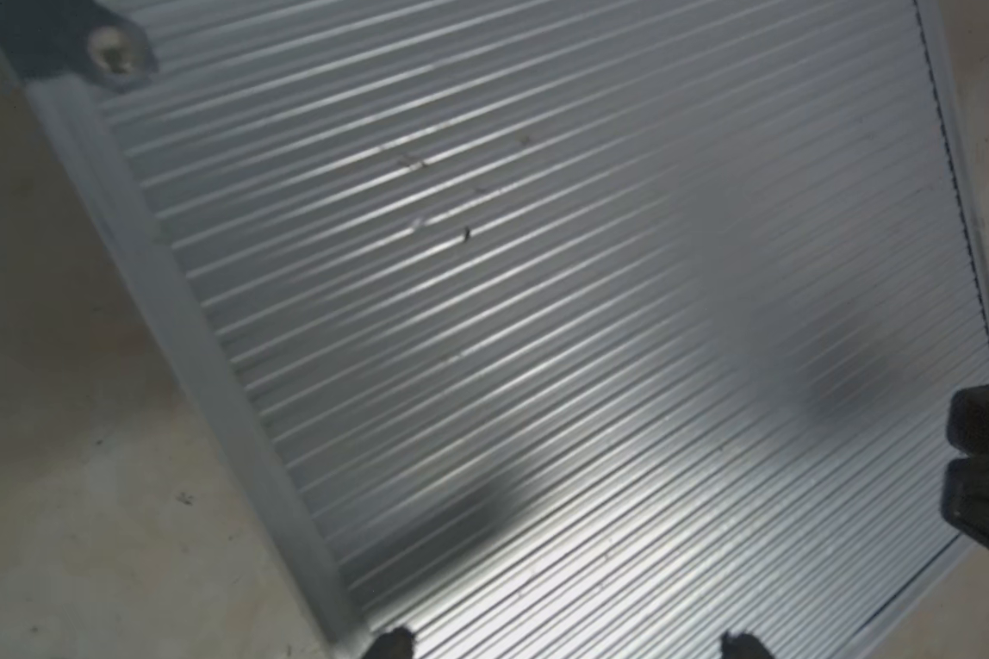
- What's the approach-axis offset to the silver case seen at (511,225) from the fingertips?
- Around 0.044 m.
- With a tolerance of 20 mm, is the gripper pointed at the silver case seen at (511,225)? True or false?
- False.
